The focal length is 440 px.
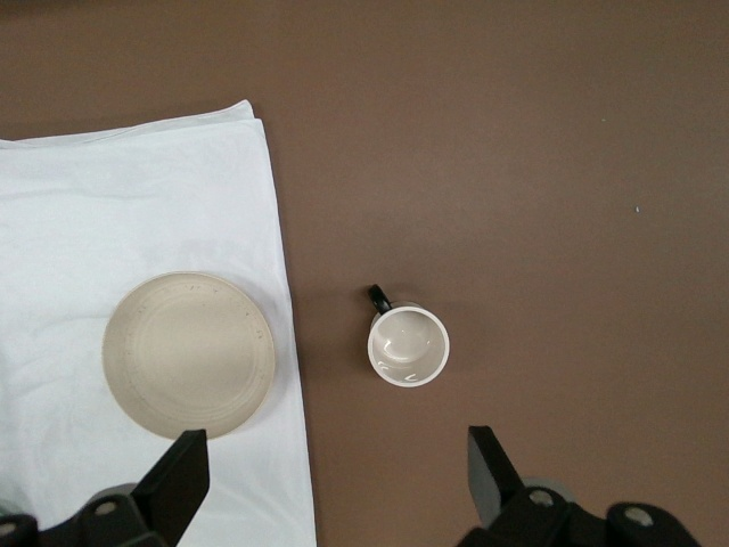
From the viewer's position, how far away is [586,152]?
57.6 centimetres

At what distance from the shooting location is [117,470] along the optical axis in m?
0.602

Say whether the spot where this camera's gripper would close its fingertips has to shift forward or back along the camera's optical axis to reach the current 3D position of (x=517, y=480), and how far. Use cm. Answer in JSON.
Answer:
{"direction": "back", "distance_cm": 4.8}

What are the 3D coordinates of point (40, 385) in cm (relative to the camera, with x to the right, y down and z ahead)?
(-44.4, 15.0, 59.3)

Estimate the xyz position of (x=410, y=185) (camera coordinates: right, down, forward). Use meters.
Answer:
(0.057, -0.118, 0.580)

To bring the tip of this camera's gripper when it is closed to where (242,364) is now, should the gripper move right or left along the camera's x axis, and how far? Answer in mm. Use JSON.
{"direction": "left", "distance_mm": 156}

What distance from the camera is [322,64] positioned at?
0.569 meters

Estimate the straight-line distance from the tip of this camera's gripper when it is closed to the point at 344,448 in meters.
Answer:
0.478

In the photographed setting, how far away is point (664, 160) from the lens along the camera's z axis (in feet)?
1.893

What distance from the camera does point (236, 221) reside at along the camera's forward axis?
580mm

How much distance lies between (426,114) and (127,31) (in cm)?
40.3

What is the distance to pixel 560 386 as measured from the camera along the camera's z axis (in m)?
0.599

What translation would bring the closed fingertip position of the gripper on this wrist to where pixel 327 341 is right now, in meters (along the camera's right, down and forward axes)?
(-0.043, 0.029, 0.432)

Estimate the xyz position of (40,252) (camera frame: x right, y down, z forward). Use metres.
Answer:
(-0.436, -0.031, 0.582)

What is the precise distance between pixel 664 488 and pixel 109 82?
931mm

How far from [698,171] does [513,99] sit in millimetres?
265

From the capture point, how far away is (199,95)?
1.876 feet

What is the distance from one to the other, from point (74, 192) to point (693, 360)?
0.862 m

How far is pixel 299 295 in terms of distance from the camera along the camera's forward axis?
1.939ft

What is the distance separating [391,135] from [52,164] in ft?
1.466

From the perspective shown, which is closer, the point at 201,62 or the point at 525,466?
the point at 201,62

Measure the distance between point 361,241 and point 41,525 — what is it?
0.592 meters

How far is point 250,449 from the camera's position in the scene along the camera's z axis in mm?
599

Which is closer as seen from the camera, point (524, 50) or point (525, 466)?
point (524, 50)
